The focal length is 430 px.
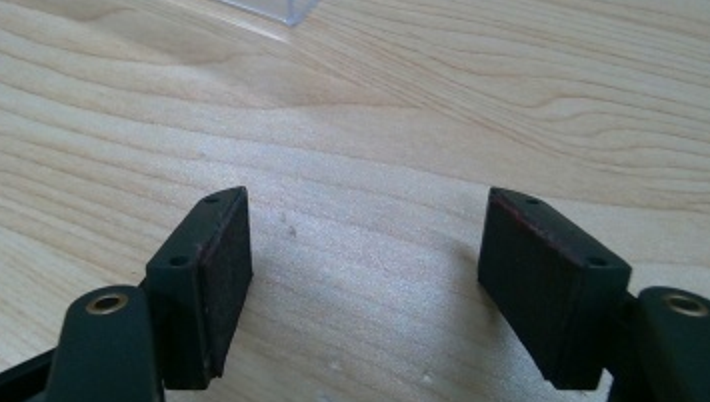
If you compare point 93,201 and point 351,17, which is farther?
point 351,17

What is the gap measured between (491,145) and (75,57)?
13.8 centimetres

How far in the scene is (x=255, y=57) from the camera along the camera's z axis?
142 mm

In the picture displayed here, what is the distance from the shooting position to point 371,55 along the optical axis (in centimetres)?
14.5

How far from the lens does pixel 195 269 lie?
62mm

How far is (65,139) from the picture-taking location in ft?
0.400

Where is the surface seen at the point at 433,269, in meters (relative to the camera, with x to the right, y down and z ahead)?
(0.019, 0.017, 0.109)

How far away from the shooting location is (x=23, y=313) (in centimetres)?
9.7

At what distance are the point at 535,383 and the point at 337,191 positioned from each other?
6.6 cm

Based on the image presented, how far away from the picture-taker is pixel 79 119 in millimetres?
126

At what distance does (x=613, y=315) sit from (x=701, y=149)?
97 mm

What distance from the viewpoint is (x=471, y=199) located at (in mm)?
120

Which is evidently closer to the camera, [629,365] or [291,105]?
[629,365]

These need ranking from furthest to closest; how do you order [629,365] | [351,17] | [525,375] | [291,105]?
[351,17]
[291,105]
[525,375]
[629,365]

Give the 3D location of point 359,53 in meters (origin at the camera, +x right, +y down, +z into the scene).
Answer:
(0.001, -0.050, 0.145)

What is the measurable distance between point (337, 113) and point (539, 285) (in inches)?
3.13

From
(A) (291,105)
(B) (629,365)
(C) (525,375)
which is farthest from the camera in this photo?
(A) (291,105)

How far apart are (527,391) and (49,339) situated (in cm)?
10.9

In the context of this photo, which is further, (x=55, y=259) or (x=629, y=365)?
(x=55, y=259)

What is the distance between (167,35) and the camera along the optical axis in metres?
0.146

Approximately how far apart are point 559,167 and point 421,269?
5.3cm

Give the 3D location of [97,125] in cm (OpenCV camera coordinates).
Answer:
(-7.8, -2.3, 12.5)

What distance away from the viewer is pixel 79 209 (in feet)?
0.364
